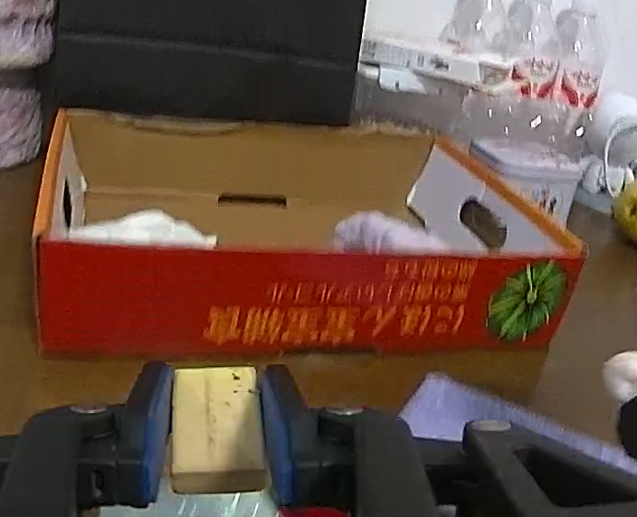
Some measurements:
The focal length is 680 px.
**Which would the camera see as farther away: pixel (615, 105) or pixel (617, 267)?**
pixel (615, 105)

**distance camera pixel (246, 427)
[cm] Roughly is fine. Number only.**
13

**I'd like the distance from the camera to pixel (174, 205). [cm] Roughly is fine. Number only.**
54

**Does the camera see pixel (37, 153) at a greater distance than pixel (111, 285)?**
Yep

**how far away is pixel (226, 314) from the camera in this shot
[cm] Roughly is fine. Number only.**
35

